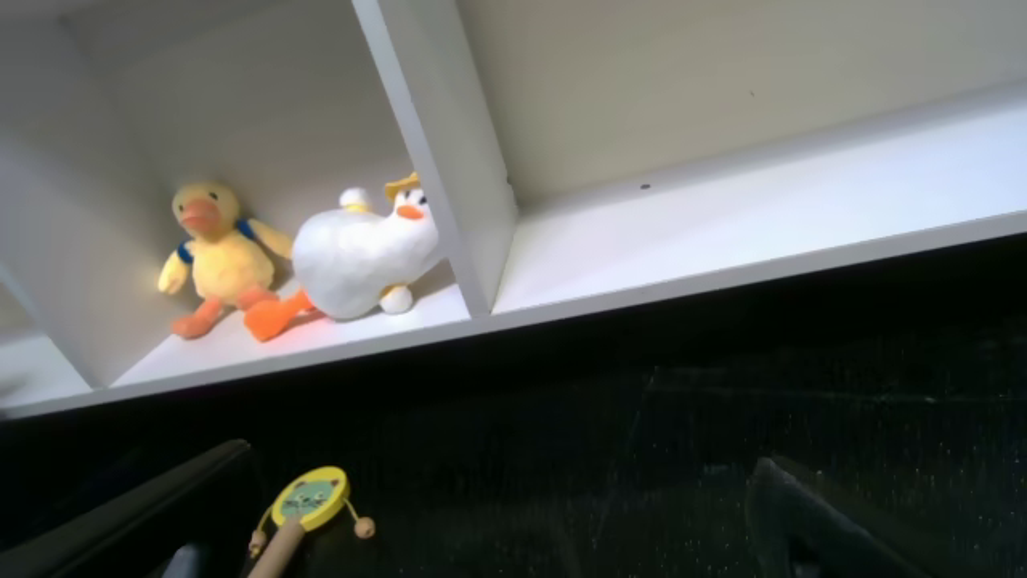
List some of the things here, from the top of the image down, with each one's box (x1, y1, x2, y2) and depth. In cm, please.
1. white duck plush toy: [246, 173, 440, 342], 34.4 cm
2. yellow duck plush toy: [157, 183, 292, 339], 44.4 cm
3. yellow rattle drum: [249, 466, 375, 578], 33.3 cm

